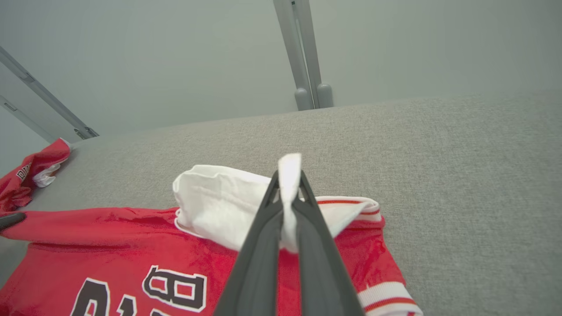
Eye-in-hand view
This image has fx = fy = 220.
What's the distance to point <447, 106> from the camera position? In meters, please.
about 0.259 meters
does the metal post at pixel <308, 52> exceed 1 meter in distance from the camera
no
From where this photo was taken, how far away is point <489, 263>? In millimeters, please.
about 141 millimeters
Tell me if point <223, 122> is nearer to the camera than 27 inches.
yes
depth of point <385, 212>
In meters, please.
about 0.183 meters
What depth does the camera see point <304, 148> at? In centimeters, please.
about 26.4 centimeters
